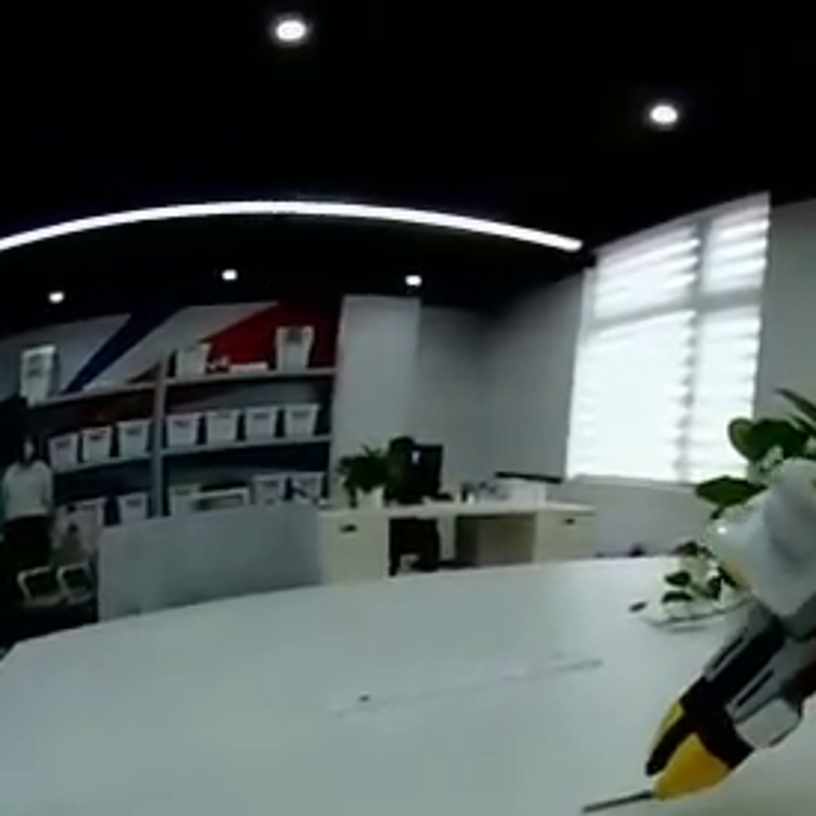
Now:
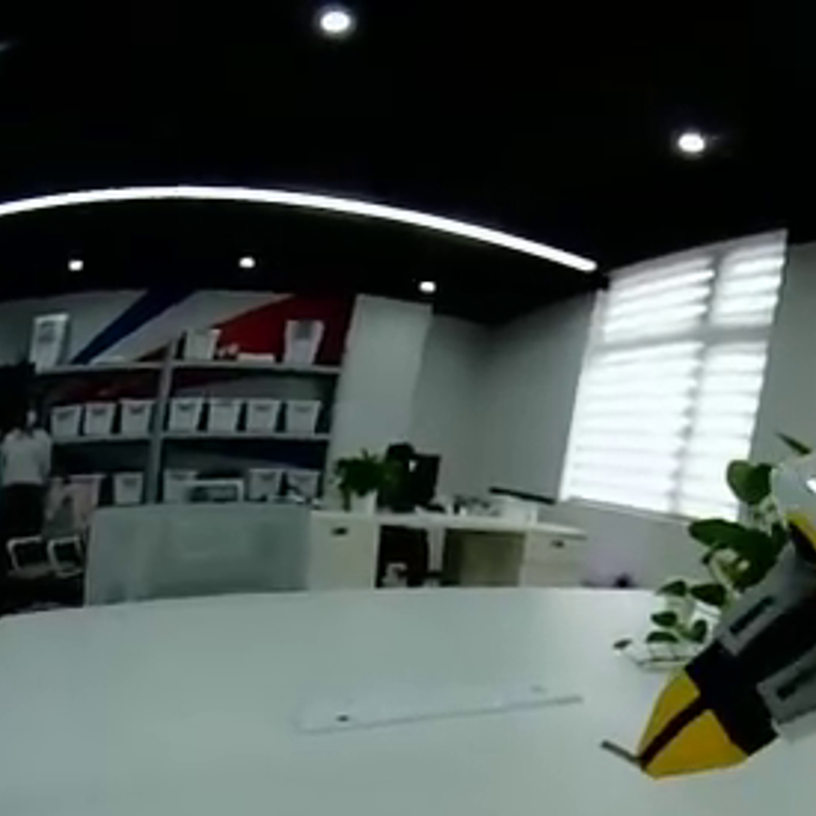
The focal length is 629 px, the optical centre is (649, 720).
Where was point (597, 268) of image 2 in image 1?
[583, 247]
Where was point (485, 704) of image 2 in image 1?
[505, 674]
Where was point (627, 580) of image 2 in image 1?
[640, 549]
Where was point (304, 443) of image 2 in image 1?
[305, 446]
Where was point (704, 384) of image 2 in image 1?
[701, 351]
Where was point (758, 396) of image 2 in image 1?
[755, 358]
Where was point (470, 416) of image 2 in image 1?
[470, 404]
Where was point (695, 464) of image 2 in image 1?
[699, 430]
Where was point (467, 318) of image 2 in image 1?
[458, 308]
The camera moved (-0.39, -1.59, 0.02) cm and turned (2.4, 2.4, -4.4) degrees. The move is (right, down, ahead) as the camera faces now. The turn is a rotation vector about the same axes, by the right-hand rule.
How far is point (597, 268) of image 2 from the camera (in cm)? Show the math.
In image 1: (583, 247)
Lens distortion: too large to triangulate
Depth ≈ 361.5 cm
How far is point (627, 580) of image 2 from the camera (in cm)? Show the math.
In image 1: (640, 549)
Lens distortion: small
With the camera's turn undone = (640, 549) rotated by (-2.4, -2.4, 4.4) degrees = (626, 576)
Parallax in y = 576 - 580 = -4 px, too small to triangulate
Depth ≈ 377.9 cm
